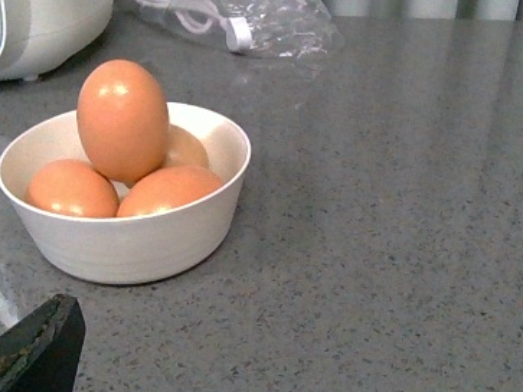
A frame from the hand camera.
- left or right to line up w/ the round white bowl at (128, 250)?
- left
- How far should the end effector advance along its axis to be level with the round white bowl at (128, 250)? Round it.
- 5in
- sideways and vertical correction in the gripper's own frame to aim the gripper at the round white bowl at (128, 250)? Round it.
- 2in to the left, then 3in down
